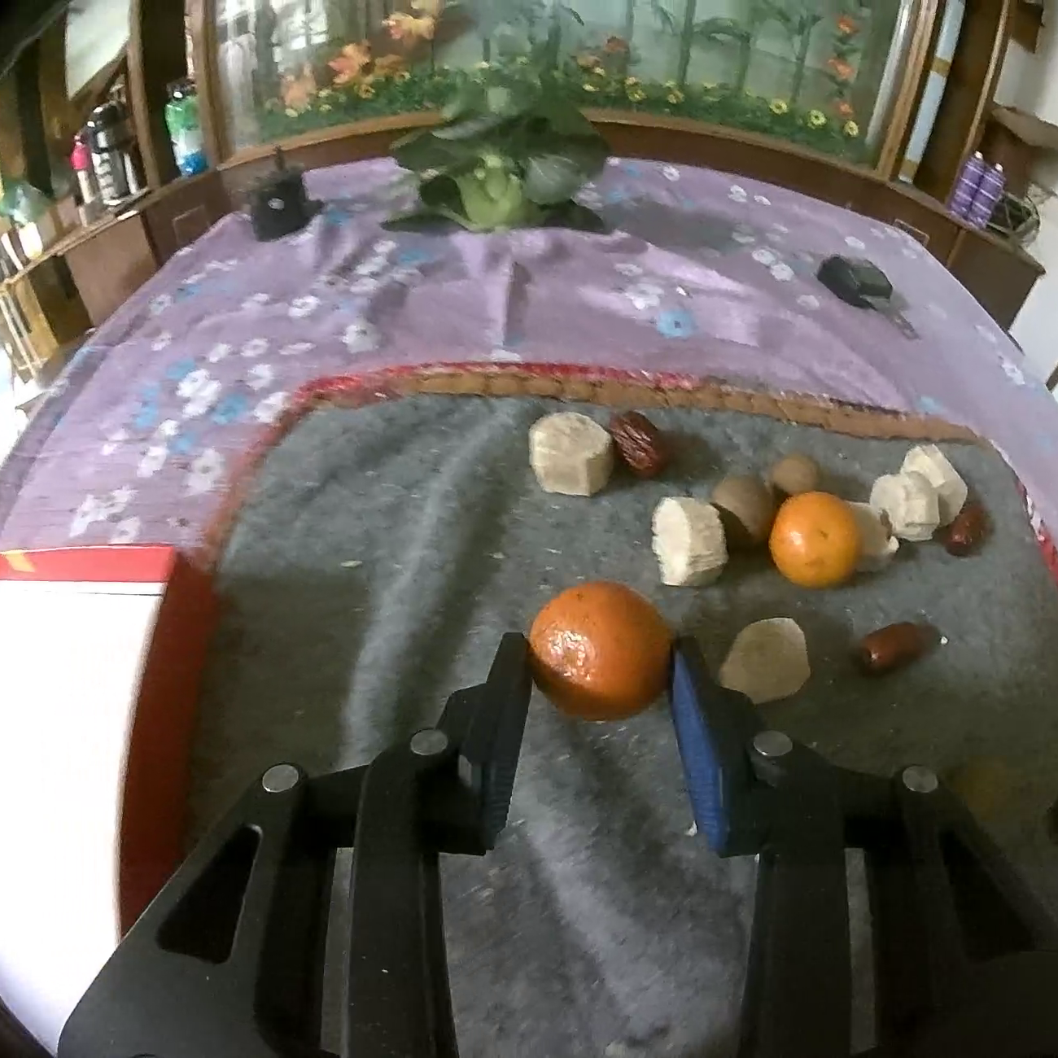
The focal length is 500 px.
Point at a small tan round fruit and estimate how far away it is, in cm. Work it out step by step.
Pixel: (745, 504)
Edge pixels: (733, 475), (760, 544)
Apparent size = sqrt((760 - 733)**2 + (544 - 475)**2) = 74 px
Actual size ~ 2.5 cm
Distance from the camera = focal length * actual size / apparent size = 500 * 2.5 / 74 = 16.9 cm
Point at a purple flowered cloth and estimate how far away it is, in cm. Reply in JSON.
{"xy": [700, 281], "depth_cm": 28.1}
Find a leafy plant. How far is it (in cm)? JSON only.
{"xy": [510, 155], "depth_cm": 27.1}
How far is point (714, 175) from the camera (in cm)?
48.3
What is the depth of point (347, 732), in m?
0.12
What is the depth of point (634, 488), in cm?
18.7
